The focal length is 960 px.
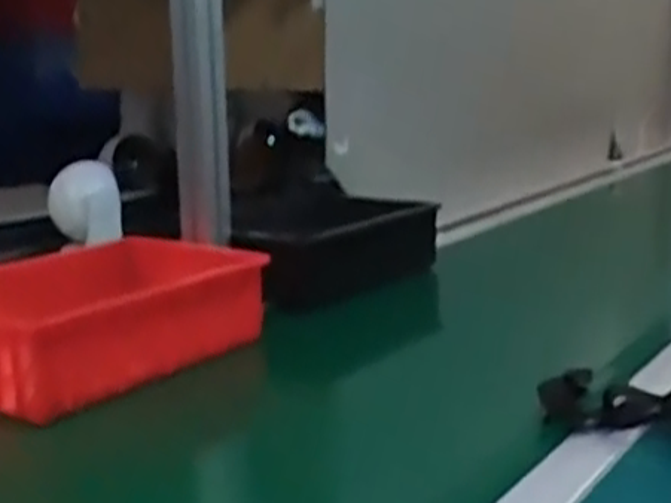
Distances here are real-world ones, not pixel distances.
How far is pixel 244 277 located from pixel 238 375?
119 millimetres

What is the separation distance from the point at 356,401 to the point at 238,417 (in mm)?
173

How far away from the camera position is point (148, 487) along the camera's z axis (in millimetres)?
921

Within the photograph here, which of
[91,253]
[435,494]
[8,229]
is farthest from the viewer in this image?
[8,229]

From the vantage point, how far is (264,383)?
3.303 feet

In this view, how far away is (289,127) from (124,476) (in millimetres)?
1856

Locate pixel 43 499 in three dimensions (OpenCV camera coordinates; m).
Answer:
(-0.252, 0.214, 0.820)

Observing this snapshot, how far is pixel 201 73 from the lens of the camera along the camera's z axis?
112.9cm

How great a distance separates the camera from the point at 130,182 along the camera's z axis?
2.054 m

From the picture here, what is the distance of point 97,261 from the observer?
0.981m

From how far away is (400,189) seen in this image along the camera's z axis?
206.1cm

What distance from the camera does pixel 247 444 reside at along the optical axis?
102.1cm

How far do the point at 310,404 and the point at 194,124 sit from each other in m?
0.343

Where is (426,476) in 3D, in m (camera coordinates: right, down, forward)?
(0.115, 0.287, 1.224)

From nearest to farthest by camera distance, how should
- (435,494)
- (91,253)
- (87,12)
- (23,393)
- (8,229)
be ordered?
(23,393) < (91,253) < (435,494) < (8,229) < (87,12)

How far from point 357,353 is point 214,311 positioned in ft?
0.779

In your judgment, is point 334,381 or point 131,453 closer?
point 131,453

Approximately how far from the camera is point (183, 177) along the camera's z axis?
1119mm

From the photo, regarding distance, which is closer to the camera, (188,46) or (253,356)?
(253,356)

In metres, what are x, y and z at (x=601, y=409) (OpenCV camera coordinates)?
(0.197, 0.117, 0.715)

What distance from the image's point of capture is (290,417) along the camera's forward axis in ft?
3.436

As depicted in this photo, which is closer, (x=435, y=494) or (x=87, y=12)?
(x=435, y=494)

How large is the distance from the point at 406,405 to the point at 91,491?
0.452 metres
